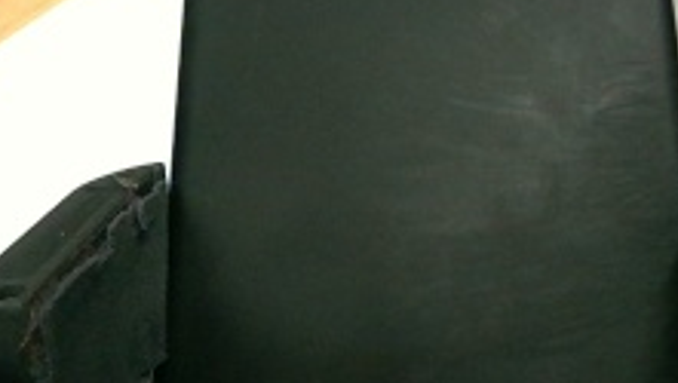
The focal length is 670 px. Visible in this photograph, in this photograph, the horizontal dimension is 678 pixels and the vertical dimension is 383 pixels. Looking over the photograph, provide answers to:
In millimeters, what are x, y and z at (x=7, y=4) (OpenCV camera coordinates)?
(-205, -117, 420)

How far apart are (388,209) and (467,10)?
30 millimetres

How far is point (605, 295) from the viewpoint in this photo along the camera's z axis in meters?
0.081

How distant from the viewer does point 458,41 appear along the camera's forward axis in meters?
0.089

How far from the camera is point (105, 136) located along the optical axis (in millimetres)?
316

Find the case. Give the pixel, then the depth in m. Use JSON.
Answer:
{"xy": [440, 219], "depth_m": 0.083}

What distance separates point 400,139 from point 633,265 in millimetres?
33

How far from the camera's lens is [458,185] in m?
0.084

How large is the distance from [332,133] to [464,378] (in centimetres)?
3.5

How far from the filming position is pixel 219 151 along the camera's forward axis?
0.286 ft

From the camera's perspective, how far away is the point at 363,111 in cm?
8.7

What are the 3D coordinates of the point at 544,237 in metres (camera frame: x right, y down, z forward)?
(0.026, 0.006, 0.083)

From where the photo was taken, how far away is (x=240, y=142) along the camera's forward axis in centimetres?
8.7

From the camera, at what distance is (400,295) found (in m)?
0.081

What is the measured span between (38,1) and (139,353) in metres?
0.401

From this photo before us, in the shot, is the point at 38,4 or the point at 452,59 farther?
the point at 38,4

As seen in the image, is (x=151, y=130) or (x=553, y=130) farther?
(x=151, y=130)

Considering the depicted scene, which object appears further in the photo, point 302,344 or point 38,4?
point 38,4
